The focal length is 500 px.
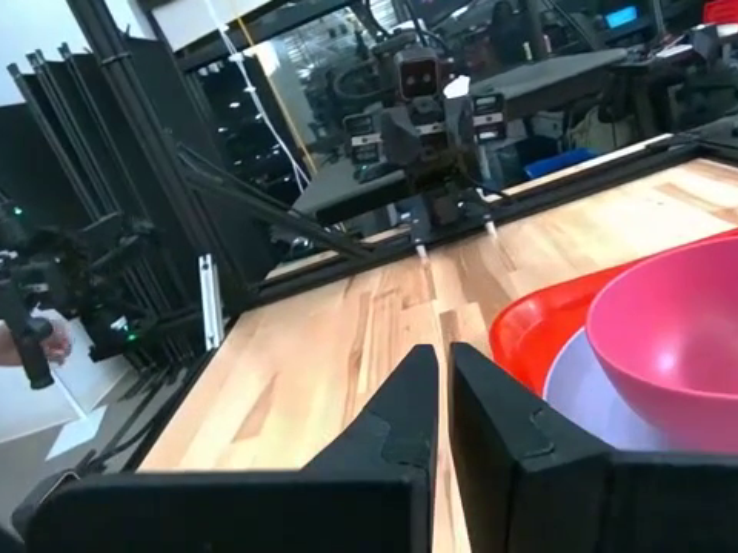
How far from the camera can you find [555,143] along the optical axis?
3.448 m

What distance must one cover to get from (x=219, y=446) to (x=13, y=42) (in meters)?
3.146

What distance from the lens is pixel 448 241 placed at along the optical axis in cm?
74.6

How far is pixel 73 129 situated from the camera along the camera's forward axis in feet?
6.818

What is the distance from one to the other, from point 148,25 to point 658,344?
376.5cm

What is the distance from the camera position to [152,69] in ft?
7.969

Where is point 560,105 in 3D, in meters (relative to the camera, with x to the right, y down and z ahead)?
(0.400, -0.358, 1.020)

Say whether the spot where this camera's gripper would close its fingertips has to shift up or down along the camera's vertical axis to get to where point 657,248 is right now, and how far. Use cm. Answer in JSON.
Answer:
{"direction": "up", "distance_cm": 4.8}

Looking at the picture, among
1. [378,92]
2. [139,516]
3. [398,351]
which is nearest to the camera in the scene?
[139,516]

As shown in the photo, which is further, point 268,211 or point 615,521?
point 268,211

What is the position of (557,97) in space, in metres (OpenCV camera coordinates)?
(0.389, -0.370, 1.009)

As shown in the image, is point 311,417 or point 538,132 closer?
point 311,417

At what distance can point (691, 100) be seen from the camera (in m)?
3.133

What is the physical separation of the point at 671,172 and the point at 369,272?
44.9 centimetres

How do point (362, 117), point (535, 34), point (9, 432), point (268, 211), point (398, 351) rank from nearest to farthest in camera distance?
point (398, 351) → point (362, 117) → point (268, 211) → point (535, 34) → point (9, 432)

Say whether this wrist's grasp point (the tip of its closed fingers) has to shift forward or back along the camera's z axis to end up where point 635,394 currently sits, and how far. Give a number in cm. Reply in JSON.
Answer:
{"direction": "forward", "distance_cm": 12.0}

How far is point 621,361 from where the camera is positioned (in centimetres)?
27.1

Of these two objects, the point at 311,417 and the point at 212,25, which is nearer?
the point at 311,417

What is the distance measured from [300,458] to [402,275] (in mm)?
340

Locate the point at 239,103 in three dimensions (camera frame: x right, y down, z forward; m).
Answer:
(-0.938, -1.254, 3.654)

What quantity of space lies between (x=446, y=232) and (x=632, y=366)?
480 millimetres

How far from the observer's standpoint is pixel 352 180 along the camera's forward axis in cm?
120.0

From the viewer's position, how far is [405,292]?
25.08 inches

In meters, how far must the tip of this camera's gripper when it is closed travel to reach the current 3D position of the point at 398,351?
0.400

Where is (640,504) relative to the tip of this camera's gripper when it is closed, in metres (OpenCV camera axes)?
(0.004, -0.003, -0.074)

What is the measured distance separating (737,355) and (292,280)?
2.100 feet

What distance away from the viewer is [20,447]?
268.5cm
